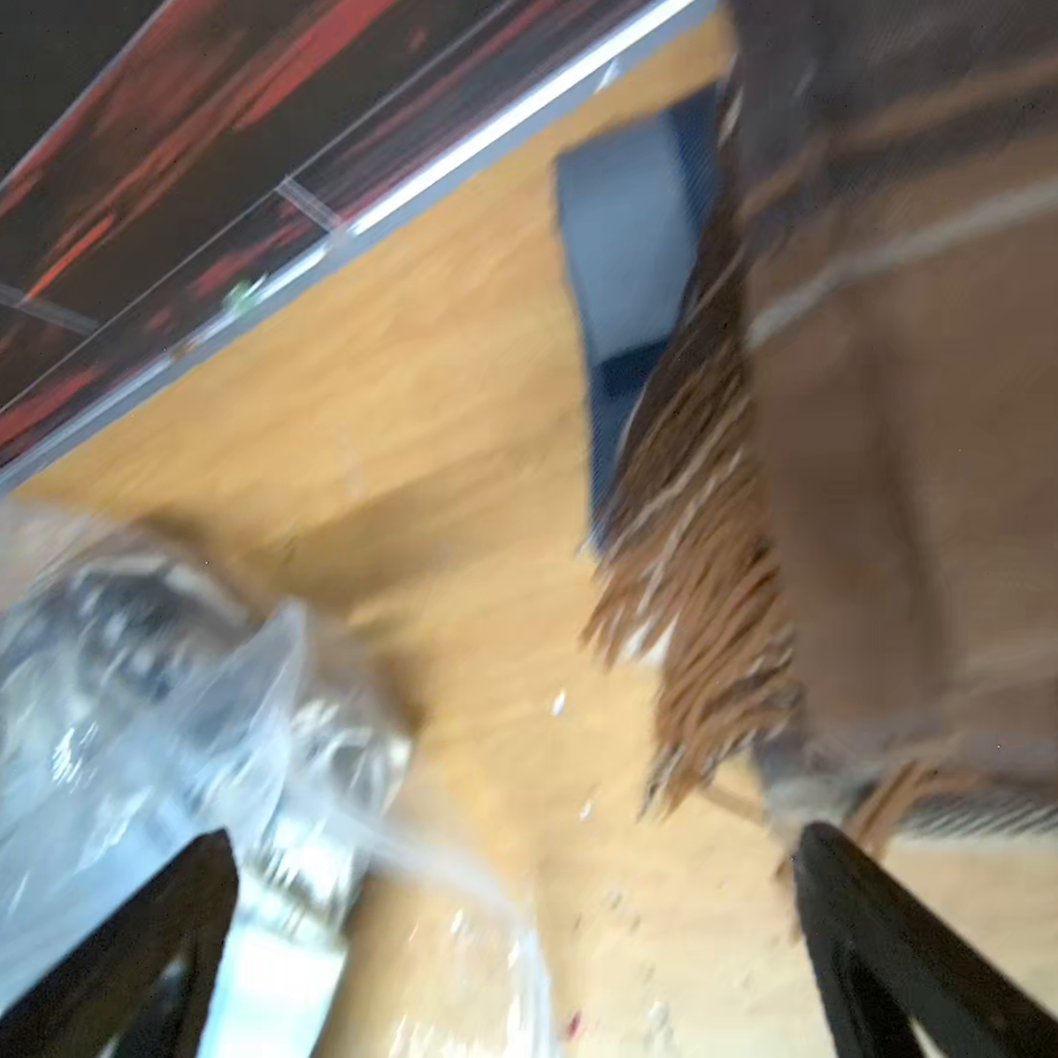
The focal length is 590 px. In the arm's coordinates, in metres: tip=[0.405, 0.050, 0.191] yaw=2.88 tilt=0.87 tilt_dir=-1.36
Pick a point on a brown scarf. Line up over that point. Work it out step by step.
Brown scarf: at (1017, 457)
Going straight down, the gripper lands at: (692, 776)
Error right in the image ≈ 0.098 m
Error up in the image ≈ 0.079 m
Image right, in the arm's axes = (cos(yaw), sin(yaw)) = (cos(2.88), sin(2.88)) = (-0.966, 0.259)
Image up, in the arm's axes = (-sin(yaw), cos(yaw)) = (-0.259, -0.966)
Move = error right × image right + error up × image up = 0.098 × (-0.966, 0.259) + 0.079 × (-0.259, -0.966) = (-0.115, -0.051) m
New position = tip + move = (0.405, 0.050) + (-0.115, -0.051) = (0.290, -0.001) m
Distance to move = √((-0.115)² + (-0.051)²) = 0.126 m
Lined up before moving (within 0.02 m)? 0.126 ≥ 0.02, so no
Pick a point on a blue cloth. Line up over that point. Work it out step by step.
Blue cloth: at (632, 245)
Going straight down, the gripper lands at: (692, 776)
Error right in the image ≈ -0.004 m
Error up in the image ≈ 0.211 m
Image right, in the arm's axes = (cos(yaw), sin(yaw)) = (cos(2.88), sin(2.88)) = (-0.966, 0.259)
Image up, in the arm's axes = (-sin(yaw), cos(yaw)) = (-0.259, -0.966)
Move = error right × image right + error up × image up = -0.004 × (-0.966, 0.259) + 0.211 × (-0.259, -0.966) = (-0.051, -0.205) m
New position = tip + move = (0.405, 0.050) + (-0.051, -0.205) = (0.354, -0.155) m
Distance to move = √((-0.051)² + (-0.205)²) = 0.211 m
Lined up before moving (within 0.02 m)? 0.211 ≥ 0.02, so no
